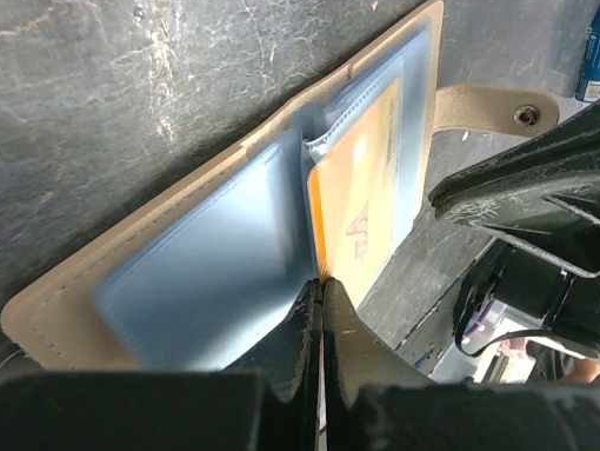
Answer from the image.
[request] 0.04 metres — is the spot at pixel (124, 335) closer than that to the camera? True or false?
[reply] False
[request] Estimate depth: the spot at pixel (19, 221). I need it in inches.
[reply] 3.1 inches
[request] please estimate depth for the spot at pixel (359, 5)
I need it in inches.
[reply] 5.0 inches
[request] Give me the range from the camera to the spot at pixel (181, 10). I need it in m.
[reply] 0.087 metres
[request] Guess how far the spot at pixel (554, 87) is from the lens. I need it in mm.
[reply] 394 millimetres
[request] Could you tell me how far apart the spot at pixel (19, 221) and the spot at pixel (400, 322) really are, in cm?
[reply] 25.6 centimetres
